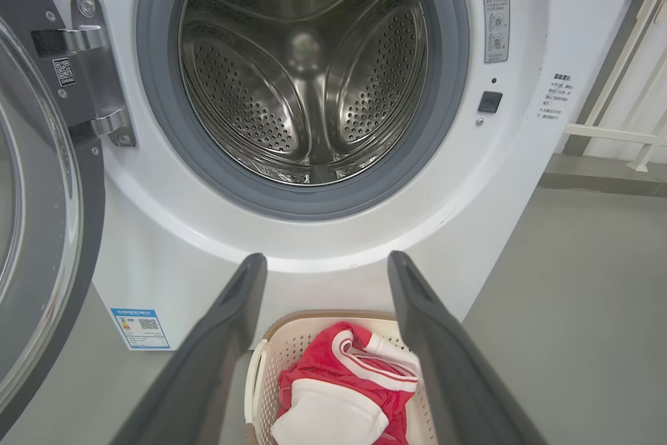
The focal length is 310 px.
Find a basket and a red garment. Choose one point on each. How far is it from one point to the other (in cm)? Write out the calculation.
Basket: pixel (293, 332), depth ≈ 48.2 cm
Red garment: pixel (352, 359), depth ≈ 45.3 cm
Gap in the image plane ≈ 9.5 cm
Depth gap = 48.2 - 45.3 = 2.9 cm
Total distance = sqrt(gap in the image plane^2 + depth gap^2) = sqrt(9.5^2 + 2.9^2) = 9.9 cm
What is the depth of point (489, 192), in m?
0.385
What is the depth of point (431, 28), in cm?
30.8
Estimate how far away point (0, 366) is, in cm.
18.2
